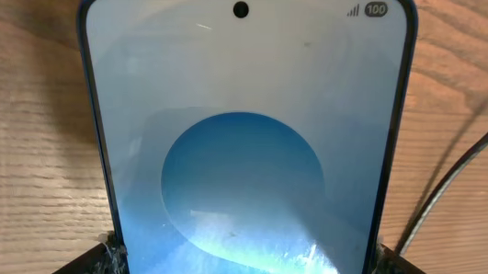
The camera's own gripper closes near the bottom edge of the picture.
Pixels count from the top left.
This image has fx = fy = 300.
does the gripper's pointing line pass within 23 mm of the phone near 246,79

no

